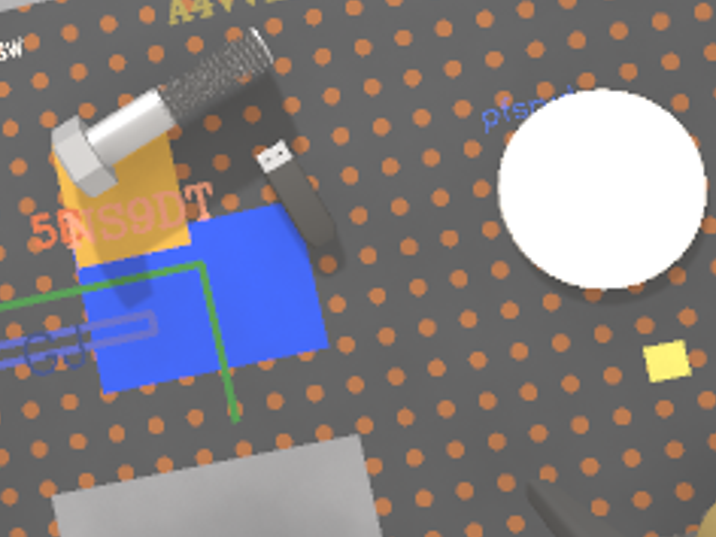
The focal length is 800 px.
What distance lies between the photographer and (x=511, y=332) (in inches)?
15.46

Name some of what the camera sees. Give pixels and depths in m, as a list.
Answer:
- bolt (150, 113): 0.333 m
- coaster (602, 189): 0.386 m
- plug (298, 195): 0.362 m

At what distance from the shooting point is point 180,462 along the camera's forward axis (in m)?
0.380

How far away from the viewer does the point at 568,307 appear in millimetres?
395

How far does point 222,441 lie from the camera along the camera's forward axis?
381mm

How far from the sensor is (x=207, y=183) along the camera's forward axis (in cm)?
36.5

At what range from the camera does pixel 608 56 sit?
1.257 ft

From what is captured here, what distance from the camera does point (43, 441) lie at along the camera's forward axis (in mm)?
370
